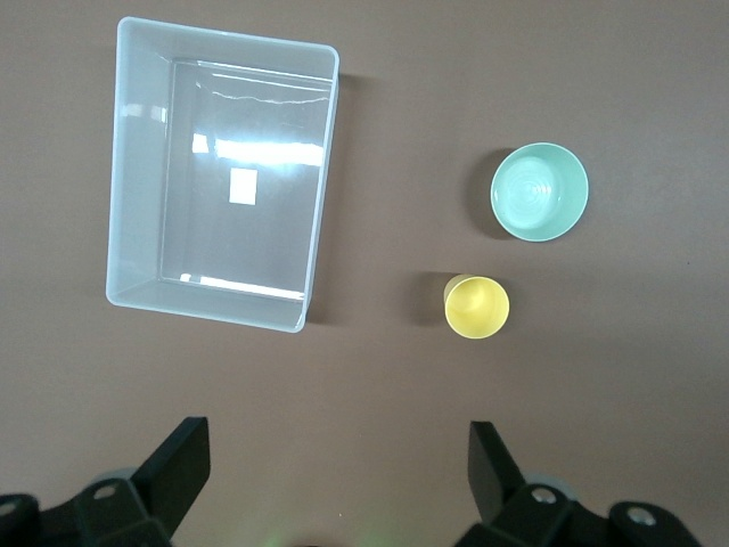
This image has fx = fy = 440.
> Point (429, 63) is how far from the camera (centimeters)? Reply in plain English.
In this image, the depth of point (429, 63) is roughly 56.0 centimeters.
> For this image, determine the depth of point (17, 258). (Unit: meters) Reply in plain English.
Looking through the camera, point (17, 258) is about 0.620 meters away.
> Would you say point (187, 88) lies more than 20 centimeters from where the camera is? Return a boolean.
True
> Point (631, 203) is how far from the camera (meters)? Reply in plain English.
The distance between the lens and point (631, 203) is 0.583 meters.
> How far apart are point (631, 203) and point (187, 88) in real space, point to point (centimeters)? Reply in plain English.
A string stretched from point (631, 203) to point (187, 88) would measure 60.6 centimeters.
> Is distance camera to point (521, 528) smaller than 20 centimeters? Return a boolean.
True
